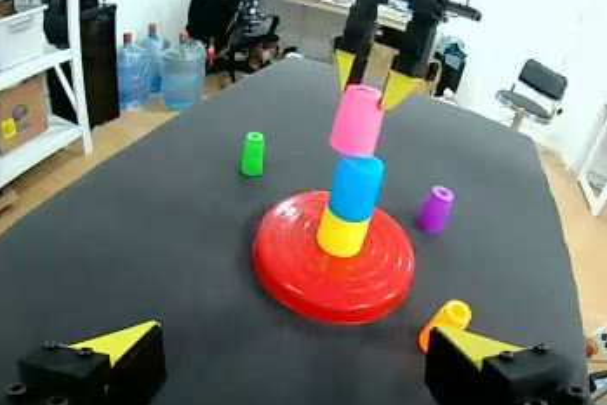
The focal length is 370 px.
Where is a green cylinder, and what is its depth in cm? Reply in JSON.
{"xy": [254, 139], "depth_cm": 46.5}
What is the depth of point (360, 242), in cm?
36.0
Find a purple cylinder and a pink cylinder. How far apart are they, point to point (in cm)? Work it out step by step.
Purple cylinder: pixel (440, 200), depth ≈ 42.1 cm
Pink cylinder: pixel (355, 131), depth ≈ 30.2 cm
Offset in the image plane ≈ 14.0 cm
Depth offset = 42.1 − 30.2 = 11.9 cm
Distance = √(offset in the image plane² + depth offset²) = √(14.0² + 11.9²) = 18.4 cm
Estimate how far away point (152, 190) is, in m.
0.433
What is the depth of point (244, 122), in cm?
61.0
